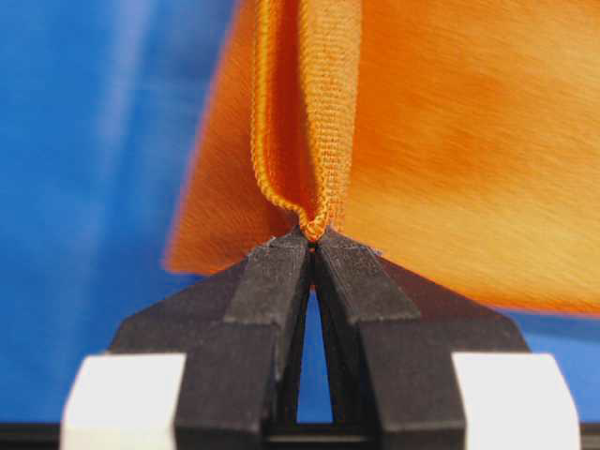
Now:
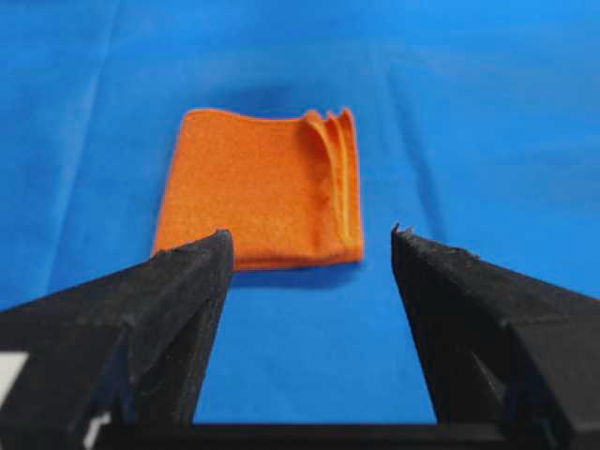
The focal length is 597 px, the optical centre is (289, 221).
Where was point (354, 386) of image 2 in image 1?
out of view
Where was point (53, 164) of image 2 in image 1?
[95, 27]
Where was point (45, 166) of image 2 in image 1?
[80, 30]
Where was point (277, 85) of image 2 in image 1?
out of view
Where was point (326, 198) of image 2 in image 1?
out of view
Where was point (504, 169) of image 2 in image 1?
out of view
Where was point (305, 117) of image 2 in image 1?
out of view
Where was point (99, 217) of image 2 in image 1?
[179, 157]
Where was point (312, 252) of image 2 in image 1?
out of view
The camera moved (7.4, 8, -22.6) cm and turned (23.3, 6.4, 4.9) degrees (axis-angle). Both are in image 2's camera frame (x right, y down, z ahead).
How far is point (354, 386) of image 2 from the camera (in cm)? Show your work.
In image 1: out of view, so can't triangulate
Estimated depth ≈ 36.1 cm
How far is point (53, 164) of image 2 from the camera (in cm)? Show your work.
In image 1: (95, 27)
Lens distortion: small
Corrected for the turn = (95, 27) rotated by (-23.3, -6.4, -4.9) degrees = (22, 294)
Parallax in y = 294 - 164 = 130 px
Pixels from centre = 294 - 221 = 73 px
Depth = (focal length · move down - pixels from centre · move ahead) / parallax = (597 · 8 - 73 · (-22.6)) / 130 = (4776 - (-1649.8)) / 130 = 6425.8 / 130 = 49.4 cm
